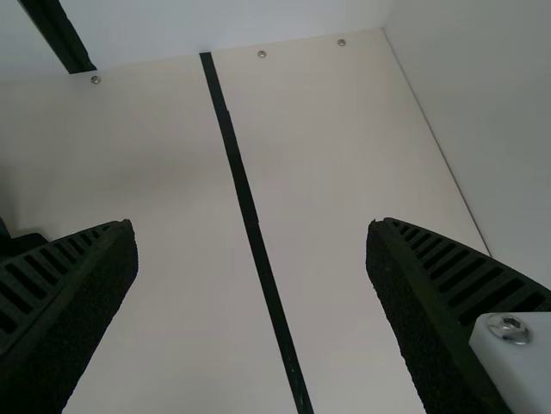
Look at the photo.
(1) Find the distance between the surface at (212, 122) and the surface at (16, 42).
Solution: 265 mm.
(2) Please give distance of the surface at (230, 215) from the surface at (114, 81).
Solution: 274 mm.
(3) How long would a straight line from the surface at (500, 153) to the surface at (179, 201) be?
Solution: 419 mm.
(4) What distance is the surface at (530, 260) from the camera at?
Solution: 419 mm.
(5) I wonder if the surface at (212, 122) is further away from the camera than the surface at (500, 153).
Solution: Yes.
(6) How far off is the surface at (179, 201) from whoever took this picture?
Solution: 451 mm.
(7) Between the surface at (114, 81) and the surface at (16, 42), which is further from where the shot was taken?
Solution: The surface at (114, 81).
